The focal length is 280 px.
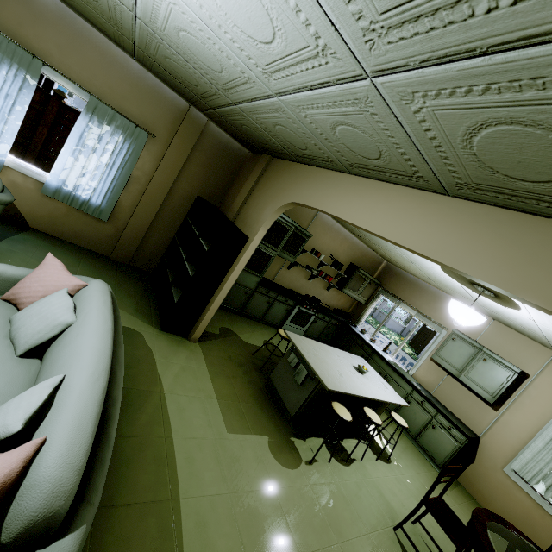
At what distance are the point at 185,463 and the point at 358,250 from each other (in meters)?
6.06

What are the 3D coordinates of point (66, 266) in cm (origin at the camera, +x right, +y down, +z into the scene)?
(-284, -13, 375)

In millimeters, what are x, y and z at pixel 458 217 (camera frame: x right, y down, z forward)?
(1141, -364, 1727)

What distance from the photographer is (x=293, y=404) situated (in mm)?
3547

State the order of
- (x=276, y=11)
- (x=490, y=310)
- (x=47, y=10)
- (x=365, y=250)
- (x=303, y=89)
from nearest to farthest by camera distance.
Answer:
(x=276, y=11), (x=303, y=89), (x=47, y=10), (x=490, y=310), (x=365, y=250)

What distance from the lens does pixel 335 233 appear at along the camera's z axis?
6.57 metres

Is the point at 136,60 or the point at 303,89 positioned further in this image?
the point at 136,60

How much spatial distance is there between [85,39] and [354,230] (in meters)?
5.16

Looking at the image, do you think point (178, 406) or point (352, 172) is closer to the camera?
point (352, 172)

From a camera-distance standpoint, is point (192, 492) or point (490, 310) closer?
point (192, 492)

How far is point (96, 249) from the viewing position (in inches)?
180

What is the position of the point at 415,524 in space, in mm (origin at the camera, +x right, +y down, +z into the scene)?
(1642, 2934, 3254)

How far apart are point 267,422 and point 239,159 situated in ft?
13.7

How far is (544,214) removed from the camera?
1.37 metres

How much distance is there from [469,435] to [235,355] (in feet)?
13.7

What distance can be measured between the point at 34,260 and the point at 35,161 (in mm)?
6612

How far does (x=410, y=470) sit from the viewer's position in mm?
4305

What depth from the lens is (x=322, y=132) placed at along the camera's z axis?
2119 mm

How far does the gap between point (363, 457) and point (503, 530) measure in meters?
1.46

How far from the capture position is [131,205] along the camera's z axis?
4520 millimetres

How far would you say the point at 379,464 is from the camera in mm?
3932

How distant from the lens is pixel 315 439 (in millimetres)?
3578

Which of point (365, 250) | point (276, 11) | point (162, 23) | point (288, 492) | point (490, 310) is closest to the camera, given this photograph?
point (276, 11)
